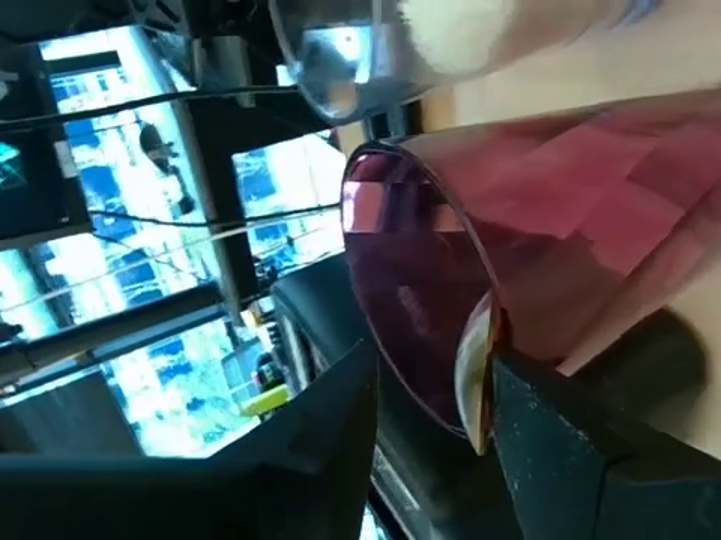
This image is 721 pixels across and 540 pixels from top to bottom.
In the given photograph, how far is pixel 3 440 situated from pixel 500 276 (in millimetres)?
3694

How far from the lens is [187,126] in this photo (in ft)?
2.210

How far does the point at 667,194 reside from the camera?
13.2 centimetres

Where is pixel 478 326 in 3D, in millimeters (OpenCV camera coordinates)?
(28, 13, 114)

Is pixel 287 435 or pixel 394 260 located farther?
pixel 394 260

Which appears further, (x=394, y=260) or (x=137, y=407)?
(x=137, y=407)

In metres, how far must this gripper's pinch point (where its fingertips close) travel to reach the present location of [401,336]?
0.063

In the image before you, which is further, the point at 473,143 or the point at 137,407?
the point at 137,407

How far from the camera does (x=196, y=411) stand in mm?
3379

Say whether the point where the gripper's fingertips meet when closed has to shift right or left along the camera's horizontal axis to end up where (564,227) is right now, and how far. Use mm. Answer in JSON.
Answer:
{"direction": "right", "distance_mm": 35}

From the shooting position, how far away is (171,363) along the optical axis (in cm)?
326.4

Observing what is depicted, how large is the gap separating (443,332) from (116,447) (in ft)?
12.083

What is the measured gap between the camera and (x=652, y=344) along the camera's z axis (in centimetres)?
22.8

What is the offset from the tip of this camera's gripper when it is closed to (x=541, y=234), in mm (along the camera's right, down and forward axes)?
(28, -29, 7)

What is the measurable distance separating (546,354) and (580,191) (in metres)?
0.044

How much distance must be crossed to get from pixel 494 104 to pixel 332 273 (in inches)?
5.71

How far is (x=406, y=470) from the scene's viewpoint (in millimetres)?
191

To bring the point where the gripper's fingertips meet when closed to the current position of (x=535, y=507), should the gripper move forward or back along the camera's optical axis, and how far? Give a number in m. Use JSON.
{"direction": "back", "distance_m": 0.031}

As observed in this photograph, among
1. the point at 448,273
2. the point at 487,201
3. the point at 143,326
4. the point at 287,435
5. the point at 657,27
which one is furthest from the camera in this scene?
the point at 143,326

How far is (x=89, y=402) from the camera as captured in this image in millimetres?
3137

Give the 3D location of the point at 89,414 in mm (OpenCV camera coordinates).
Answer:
(-1718, 921, 3149)

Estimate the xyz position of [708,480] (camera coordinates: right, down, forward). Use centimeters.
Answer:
(3.1, 1.9, 4.1)

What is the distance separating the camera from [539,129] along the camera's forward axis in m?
0.137

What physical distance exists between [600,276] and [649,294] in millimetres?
22

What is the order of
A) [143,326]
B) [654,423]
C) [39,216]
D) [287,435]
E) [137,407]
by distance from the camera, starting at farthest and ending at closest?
[137,407] > [143,326] > [39,216] > [654,423] > [287,435]

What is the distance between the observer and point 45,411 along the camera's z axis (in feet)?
9.955

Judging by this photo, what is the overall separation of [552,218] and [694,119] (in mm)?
76
